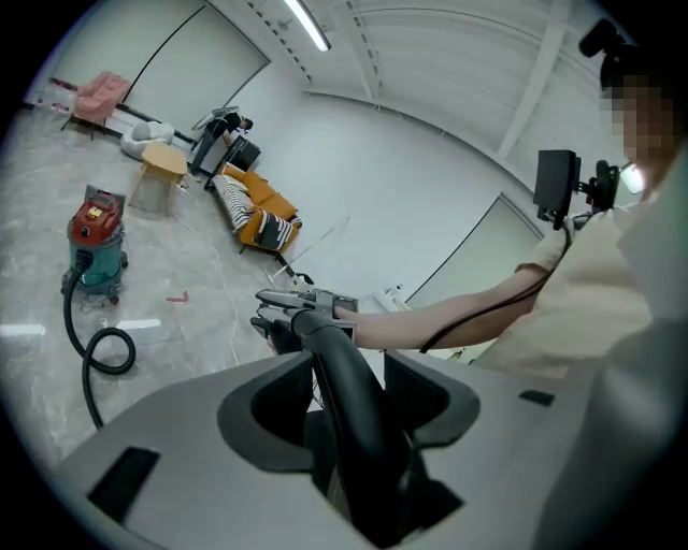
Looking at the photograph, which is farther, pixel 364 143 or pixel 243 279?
pixel 364 143

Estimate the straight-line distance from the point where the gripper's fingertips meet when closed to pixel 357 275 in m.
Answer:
1.69

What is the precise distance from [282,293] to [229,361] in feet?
2.95

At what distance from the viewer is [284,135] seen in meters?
2.39

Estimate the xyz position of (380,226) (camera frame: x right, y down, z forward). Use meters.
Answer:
(0.364, -0.524, 1.739)

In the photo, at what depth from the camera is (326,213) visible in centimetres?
198.0

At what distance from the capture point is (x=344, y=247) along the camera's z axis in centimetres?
186.8

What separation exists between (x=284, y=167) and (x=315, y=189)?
0.89 m

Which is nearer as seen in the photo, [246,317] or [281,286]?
[246,317]

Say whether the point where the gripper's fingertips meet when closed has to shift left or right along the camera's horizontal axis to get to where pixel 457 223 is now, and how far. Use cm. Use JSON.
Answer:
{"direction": "right", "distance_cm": 113.9}

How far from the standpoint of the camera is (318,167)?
6.793 feet

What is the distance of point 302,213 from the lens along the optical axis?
82.84 inches

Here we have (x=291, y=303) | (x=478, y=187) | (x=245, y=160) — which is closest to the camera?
(x=291, y=303)

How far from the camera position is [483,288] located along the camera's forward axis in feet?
4.75

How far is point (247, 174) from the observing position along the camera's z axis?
7.398 ft

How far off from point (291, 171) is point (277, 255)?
135.2 centimetres

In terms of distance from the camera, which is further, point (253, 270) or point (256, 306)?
point (253, 270)

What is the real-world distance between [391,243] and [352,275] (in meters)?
0.56

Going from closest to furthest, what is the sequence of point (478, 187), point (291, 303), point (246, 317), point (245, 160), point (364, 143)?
point (291, 303) < point (246, 317) < point (478, 187) < point (364, 143) < point (245, 160)

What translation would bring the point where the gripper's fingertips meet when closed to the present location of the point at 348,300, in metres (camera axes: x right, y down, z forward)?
(-0.005, 0.000, 0.208)

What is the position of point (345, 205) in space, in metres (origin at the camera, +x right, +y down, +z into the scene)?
(-0.018, -0.828, 1.895)

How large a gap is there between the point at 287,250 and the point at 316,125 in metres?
2.23

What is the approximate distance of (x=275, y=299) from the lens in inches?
10.65

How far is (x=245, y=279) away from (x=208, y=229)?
817 mm

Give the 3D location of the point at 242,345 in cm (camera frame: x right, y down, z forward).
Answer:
(-69.2, 47.8, 91.4)

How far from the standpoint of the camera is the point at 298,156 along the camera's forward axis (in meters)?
2.22

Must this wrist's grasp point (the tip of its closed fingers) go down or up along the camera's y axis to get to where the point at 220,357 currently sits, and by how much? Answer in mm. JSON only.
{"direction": "down", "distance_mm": 436}
